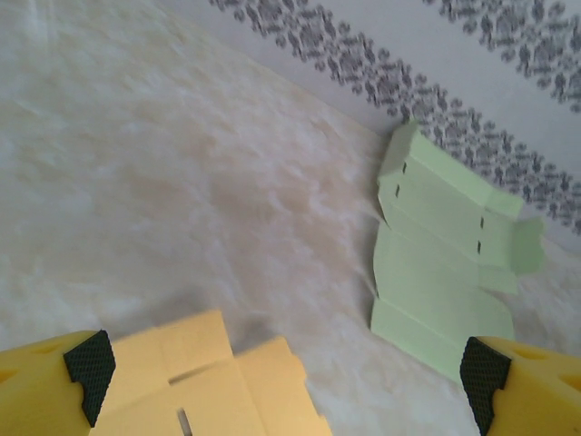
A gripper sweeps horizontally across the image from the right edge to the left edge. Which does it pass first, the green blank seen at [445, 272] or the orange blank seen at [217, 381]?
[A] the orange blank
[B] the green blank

[B] the green blank

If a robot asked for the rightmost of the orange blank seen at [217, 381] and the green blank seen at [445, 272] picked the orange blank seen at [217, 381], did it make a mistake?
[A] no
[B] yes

[B] yes

